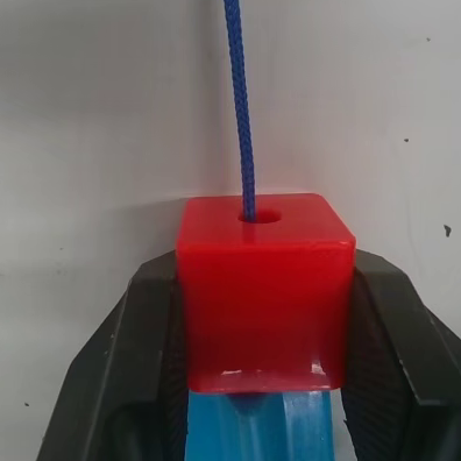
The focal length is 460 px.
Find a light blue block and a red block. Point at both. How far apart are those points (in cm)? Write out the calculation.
Light blue block: at (254, 446), depth: about 9.4 cm
Red block: at (267, 284), depth: about 7.5 cm
Gap across the image: about 3.6 cm
Depth gap = 9.4 - 7.5 = 1.9 cm
Straight-line distance = sqrt(gap across the image^2 + depth gap^2) = sqrt(3.6^2 + 1.9^2) = 4.1 cm
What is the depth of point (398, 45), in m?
0.088
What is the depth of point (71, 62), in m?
0.090
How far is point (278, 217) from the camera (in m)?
0.086
